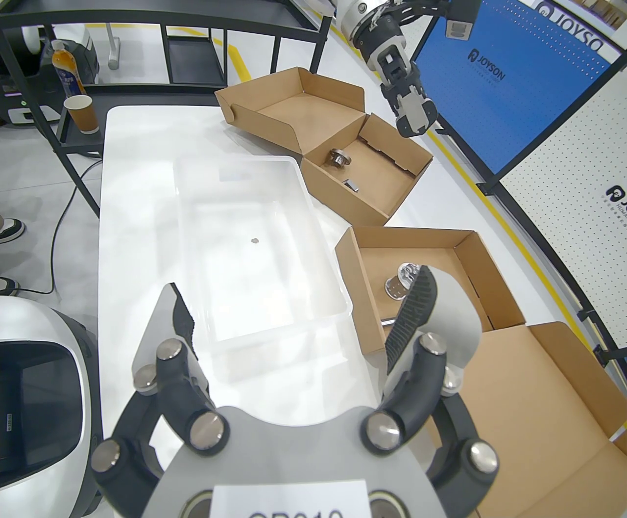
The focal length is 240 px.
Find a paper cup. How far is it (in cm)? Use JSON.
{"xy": [79, 107], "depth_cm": 64.4}
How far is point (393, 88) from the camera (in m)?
0.299
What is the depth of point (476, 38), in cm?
132.6
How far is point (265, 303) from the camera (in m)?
0.364
